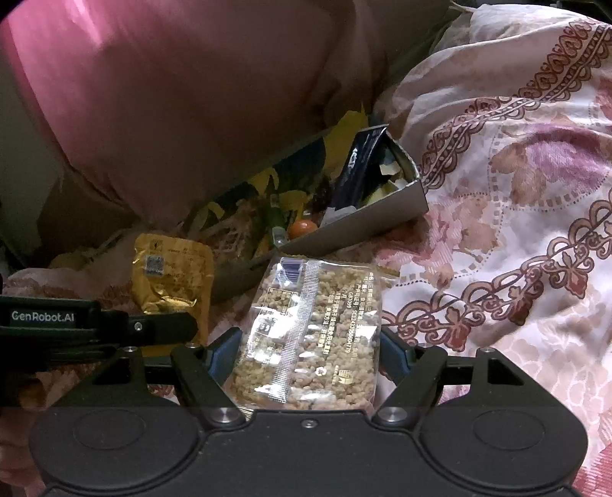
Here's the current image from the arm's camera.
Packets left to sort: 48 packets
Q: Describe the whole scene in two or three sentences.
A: A black gripper with blue pads holds a clear plastic packet of small, light tan pieces above a patterned fabric. Behind it are an open box of assorted items and a gold pouch, with a large pink surface in the background. Another black device, labelled GenRobot.AI, is visible at the left.
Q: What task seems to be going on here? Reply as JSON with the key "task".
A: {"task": "picking up or moving packaged items near an open box"}
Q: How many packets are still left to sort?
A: There are 48 packets left to sort.
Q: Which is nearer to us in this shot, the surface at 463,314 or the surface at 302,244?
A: The surface at 463,314.
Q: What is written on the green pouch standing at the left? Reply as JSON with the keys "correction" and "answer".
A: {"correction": "The pouch at the left is gold, not green.", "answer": "Its writing is too small to read clearly."}
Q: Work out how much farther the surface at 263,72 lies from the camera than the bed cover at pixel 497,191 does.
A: Approximately 27.8 cm.
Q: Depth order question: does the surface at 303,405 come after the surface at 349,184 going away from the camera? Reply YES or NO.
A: NO.
